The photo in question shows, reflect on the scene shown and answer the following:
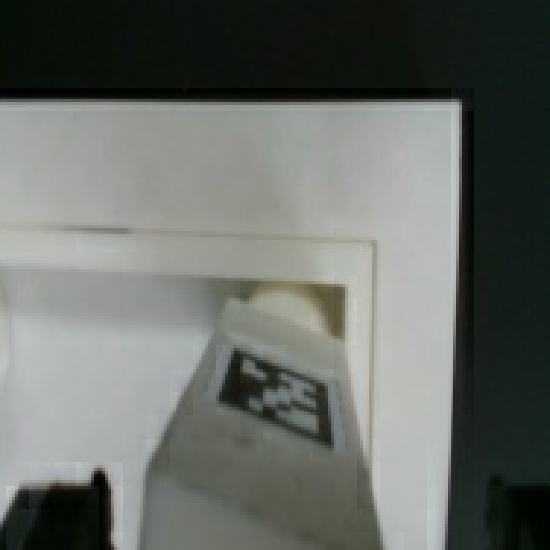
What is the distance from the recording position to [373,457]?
12.7 centimetres

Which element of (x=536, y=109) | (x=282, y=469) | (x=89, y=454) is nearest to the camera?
(x=282, y=469)

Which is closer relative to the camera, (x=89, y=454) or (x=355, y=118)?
(x=355, y=118)

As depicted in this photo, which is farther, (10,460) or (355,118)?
(10,460)

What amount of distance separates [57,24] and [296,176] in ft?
0.299

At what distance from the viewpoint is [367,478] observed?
0.072m

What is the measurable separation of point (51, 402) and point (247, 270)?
0.086m

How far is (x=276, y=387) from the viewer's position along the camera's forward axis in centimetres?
8.9

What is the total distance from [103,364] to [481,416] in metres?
0.127

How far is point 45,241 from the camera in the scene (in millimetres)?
132

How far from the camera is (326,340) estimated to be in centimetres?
12.5

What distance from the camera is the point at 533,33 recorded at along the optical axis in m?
0.140

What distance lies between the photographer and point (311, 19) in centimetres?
14.6

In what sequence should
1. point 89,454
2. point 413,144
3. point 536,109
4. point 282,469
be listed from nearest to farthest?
point 282,469 → point 413,144 → point 536,109 → point 89,454

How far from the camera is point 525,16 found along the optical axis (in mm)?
140

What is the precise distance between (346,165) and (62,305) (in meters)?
0.104

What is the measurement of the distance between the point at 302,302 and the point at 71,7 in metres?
0.096

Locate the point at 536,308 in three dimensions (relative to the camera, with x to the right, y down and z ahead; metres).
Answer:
(0.082, 0.006, 0.146)

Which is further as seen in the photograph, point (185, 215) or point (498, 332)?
point (498, 332)

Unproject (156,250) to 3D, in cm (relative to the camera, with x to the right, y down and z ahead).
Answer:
(-3.3, -0.4, 12.9)

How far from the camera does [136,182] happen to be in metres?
0.128

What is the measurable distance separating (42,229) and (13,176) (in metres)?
0.011

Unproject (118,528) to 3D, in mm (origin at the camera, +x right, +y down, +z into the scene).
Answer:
(-56, 51, 166)
